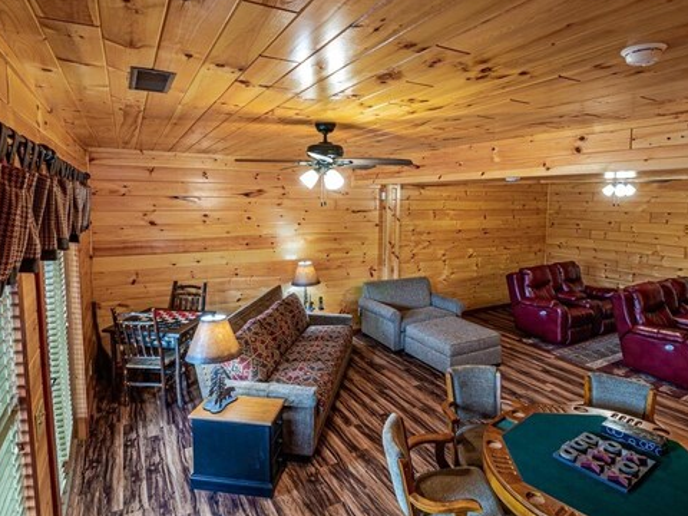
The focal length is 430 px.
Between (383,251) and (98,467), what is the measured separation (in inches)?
181

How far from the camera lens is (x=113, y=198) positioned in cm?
453

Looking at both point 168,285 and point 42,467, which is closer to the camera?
point 42,467

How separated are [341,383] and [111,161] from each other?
3.49 meters

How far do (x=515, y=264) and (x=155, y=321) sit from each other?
684cm

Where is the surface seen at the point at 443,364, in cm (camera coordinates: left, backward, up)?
(-111, -499, -122)

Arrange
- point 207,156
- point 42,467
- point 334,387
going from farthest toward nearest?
point 207,156 > point 334,387 > point 42,467

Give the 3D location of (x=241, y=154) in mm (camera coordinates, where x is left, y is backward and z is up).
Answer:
(1152, -4689, 1154)

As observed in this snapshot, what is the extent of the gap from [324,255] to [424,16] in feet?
16.0

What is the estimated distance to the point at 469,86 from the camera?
6.90 feet

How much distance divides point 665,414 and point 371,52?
183 inches

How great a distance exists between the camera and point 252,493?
291 centimetres

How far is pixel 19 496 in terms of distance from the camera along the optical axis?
59.3 inches

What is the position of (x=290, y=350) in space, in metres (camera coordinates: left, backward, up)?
(0.57, -4.43, -0.96)

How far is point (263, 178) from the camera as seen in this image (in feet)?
17.8

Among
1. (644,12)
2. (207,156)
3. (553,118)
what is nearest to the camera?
(644,12)

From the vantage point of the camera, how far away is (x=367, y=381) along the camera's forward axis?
4818mm

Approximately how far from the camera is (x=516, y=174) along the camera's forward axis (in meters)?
3.82

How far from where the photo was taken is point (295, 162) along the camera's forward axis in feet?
10.5

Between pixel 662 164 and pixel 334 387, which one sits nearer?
pixel 662 164

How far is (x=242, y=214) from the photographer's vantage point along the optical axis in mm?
5370

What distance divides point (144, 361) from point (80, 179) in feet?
7.12

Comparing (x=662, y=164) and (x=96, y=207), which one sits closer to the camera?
(x=662, y=164)
